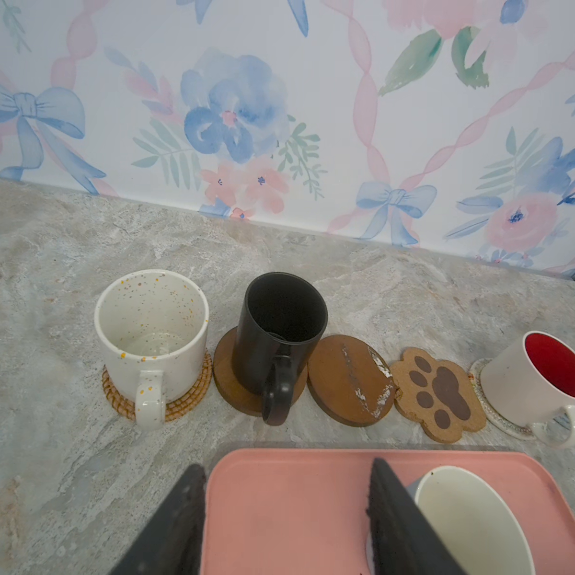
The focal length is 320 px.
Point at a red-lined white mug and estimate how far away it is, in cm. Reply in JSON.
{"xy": [526, 387], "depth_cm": 36.5}
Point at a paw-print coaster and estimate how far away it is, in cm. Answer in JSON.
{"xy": [438, 395], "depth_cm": 40.1}
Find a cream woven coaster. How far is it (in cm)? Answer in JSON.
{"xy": [494, 420], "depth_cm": 39.8}
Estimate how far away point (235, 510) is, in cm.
27.8
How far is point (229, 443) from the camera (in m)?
0.313
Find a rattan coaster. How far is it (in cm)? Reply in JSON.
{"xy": [183, 405], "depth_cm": 31.9}
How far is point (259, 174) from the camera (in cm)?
52.0
